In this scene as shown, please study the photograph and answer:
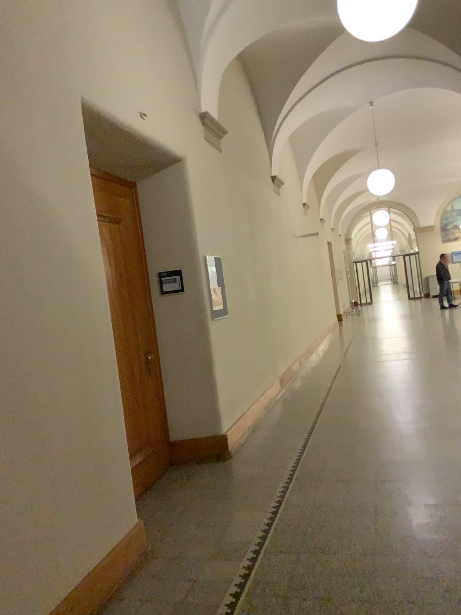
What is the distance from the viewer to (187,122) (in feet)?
15.3

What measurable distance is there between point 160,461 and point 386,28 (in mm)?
3638

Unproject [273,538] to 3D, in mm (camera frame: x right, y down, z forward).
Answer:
(260, 1392, 2988)

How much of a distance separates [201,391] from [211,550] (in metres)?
1.72

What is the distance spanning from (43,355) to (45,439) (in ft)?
1.23

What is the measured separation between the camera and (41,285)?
2.35 meters

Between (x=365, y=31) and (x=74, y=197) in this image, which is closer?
(x=74, y=197)

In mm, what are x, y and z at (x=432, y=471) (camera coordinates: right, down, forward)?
(1463, 1227, 3674)

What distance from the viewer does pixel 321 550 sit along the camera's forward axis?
2.79m

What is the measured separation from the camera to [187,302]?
14.8 feet

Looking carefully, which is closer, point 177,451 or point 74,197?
point 74,197

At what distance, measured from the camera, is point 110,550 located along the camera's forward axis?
2650 millimetres

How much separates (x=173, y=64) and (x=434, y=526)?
4032 millimetres

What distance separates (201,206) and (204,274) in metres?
0.65

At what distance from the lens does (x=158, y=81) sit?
4078 millimetres

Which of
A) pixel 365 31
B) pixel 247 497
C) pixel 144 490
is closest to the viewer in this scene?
pixel 365 31

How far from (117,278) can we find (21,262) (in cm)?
185

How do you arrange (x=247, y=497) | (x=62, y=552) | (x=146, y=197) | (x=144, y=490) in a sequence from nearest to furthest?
(x=62, y=552), (x=247, y=497), (x=144, y=490), (x=146, y=197)

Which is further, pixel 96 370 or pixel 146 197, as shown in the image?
pixel 146 197

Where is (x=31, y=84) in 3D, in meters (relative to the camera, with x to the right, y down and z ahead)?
(-0.96, -1.04, 2.45)

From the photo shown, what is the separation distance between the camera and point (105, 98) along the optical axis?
3205mm

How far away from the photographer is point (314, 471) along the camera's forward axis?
3930 millimetres

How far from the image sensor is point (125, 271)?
4.19 meters
